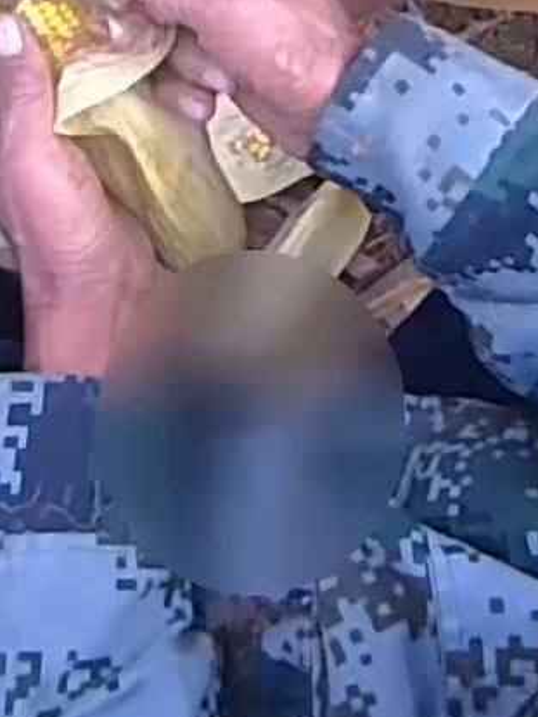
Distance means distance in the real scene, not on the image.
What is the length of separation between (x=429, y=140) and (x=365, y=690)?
200 mm

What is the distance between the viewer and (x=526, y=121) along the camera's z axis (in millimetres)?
411

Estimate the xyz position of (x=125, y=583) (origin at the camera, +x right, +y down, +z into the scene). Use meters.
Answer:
(-0.056, 0.086, 0.456)

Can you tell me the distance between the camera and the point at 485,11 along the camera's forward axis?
32.78 inches

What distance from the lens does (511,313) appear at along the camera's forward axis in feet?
1.402

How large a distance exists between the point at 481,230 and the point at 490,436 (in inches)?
3.52

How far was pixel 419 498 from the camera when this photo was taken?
0.446 metres

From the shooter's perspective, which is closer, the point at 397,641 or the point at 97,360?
the point at 397,641

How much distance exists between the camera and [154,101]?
18.62 inches

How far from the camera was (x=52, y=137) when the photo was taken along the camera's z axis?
454 millimetres

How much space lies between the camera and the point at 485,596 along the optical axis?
15.78 inches

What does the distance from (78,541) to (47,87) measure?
0.605ft

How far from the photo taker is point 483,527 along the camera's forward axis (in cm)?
42.6

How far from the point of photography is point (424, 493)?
448 mm

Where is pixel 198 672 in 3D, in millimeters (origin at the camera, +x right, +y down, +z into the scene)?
(-28, 120, 460)

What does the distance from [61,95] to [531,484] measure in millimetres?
244

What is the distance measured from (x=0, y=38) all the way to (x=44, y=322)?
0.394ft

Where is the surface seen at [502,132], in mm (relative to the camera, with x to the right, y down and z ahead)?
(88, -85, 410)

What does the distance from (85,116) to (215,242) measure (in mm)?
102
